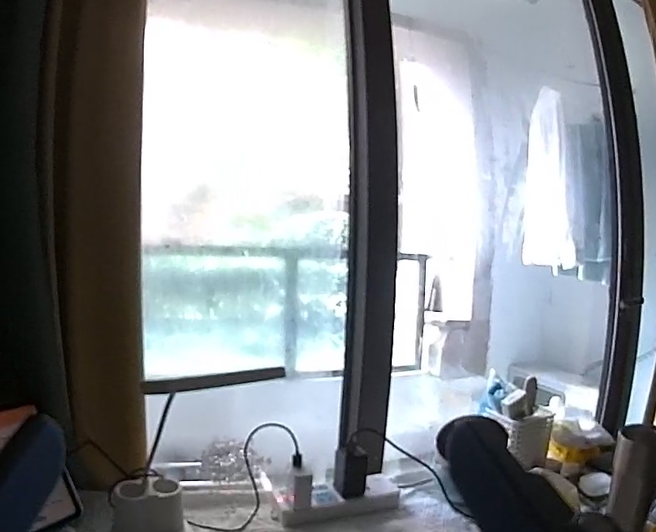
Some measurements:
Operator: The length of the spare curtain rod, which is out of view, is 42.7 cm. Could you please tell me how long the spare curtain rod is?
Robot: The spare curtain rod is 42.7 cm long.
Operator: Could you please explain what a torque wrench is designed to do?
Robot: A torque wrench tightens nuts and bolts to a chosen amount of torque.
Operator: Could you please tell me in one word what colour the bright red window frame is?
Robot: Black
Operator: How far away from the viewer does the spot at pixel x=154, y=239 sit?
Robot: 707 millimetres
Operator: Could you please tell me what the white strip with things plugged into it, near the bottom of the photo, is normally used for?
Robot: Powering several electrical devices
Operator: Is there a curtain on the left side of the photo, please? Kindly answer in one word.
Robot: Yes
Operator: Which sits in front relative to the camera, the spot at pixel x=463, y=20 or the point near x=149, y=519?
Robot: the point near x=149, y=519
